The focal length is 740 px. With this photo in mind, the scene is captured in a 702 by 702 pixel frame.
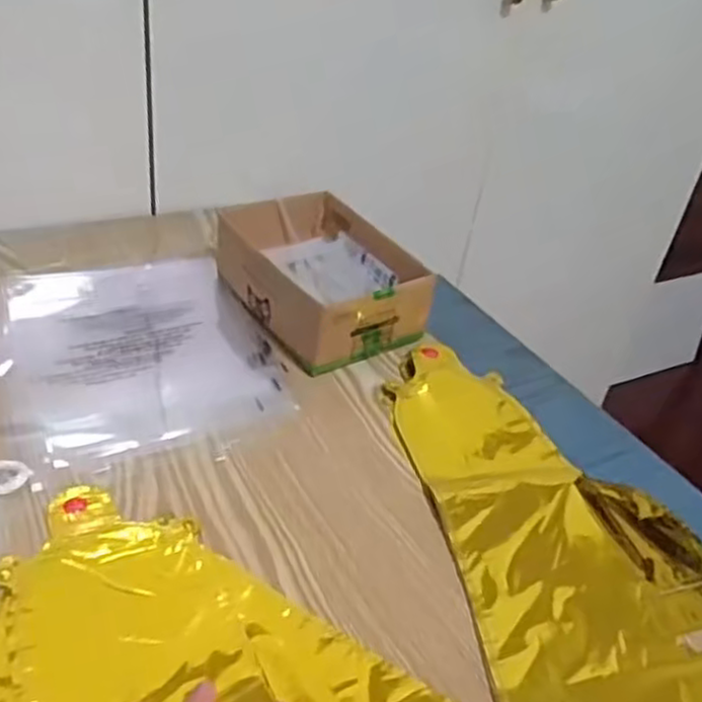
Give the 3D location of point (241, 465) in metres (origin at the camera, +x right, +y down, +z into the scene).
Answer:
(-0.078, 0.082, 0.528)

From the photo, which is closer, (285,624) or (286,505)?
(285,624)

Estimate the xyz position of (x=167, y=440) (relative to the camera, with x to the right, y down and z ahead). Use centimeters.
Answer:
(-13.5, 6.6, 54.3)

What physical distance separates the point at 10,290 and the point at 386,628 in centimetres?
45.0

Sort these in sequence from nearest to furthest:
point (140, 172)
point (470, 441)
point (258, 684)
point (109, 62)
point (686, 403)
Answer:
point (258, 684) → point (470, 441) → point (109, 62) → point (140, 172) → point (686, 403)

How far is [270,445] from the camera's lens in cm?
54.9

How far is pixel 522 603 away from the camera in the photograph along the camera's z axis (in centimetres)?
45.8

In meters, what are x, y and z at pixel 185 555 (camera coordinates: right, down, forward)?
(-0.102, 0.126, 0.455)

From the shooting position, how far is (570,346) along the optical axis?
1.653m

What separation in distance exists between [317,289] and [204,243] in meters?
0.172

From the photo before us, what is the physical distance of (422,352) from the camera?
2.136ft

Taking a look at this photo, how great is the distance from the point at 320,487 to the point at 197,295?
26.1cm

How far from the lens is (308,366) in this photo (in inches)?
24.50

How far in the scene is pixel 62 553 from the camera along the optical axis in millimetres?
444

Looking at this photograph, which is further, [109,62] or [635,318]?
[635,318]

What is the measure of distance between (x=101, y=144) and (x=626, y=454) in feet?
1.919

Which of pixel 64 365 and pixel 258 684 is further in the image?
pixel 64 365

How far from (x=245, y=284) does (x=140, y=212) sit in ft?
0.703

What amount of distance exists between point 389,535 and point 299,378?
17.1 cm

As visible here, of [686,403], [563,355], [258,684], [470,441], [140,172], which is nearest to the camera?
[258,684]

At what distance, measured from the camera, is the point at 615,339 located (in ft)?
5.286

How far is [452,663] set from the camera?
42.4 centimetres

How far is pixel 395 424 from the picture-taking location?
0.582 m
